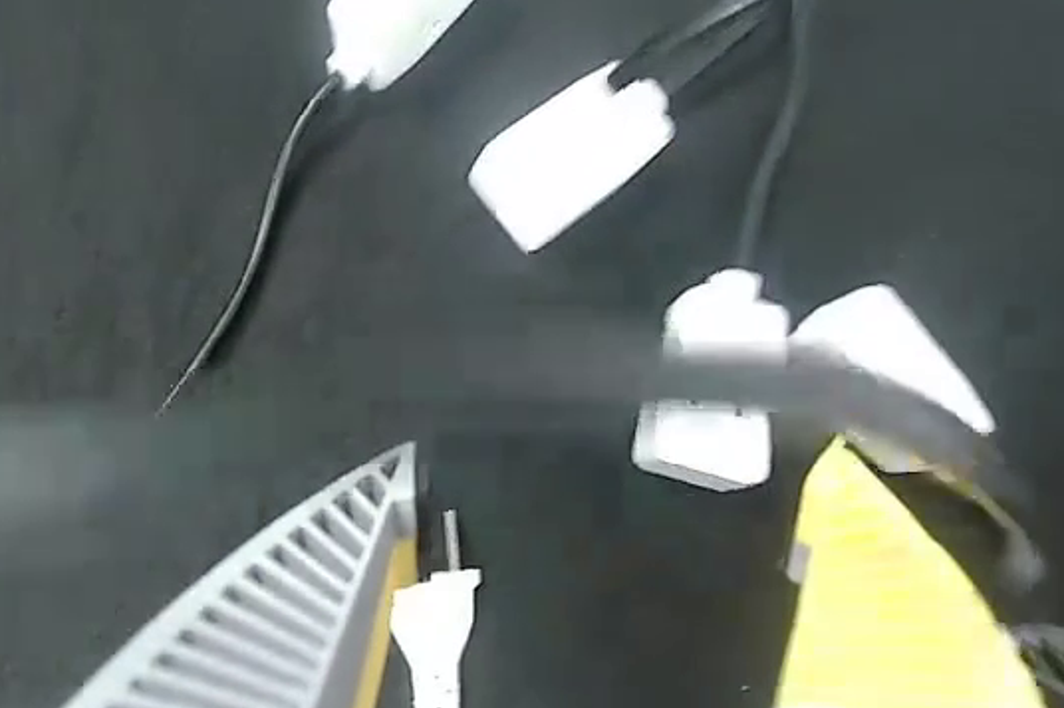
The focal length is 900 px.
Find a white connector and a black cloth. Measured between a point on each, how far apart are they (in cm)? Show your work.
White connector: pixel (590, 137), depth ≈ 23.7 cm
Black cloth: pixel (88, 78), depth ≈ 24.7 cm
Gap in the image plane ≈ 13.7 cm
Depth gap = 24.7 - 23.7 = 1.0 cm
Distance = √(gap in the image plane² + depth gap²) = √(13.7² + 1.0²) = 13.7 cm
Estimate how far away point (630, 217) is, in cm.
26.1
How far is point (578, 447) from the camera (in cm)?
24.2
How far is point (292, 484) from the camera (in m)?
0.228
